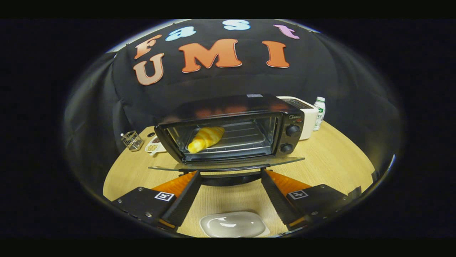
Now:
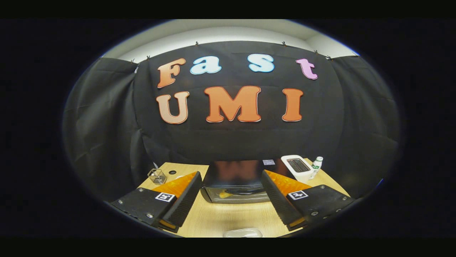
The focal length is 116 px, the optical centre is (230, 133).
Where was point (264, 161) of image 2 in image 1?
[249, 95]
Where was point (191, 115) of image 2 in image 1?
[167, 71]
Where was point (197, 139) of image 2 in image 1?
[174, 92]
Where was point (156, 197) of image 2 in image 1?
on the gripper
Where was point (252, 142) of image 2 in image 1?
[235, 85]
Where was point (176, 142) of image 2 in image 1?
[155, 101]
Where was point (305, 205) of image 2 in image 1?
on the gripper
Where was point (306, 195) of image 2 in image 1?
on the gripper
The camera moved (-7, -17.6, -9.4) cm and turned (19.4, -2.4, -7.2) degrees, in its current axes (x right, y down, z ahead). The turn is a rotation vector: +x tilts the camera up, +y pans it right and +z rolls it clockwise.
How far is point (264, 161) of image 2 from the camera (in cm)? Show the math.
Same point in image 1: (249, 95)
Lens distortion: too large to triangulate
Depth ≈ 57.1 cm
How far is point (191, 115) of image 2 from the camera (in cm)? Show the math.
Same point in image 1: (167, 71)
Lens distortion: too large to triangulate
Depth ≈ 83.2 cm
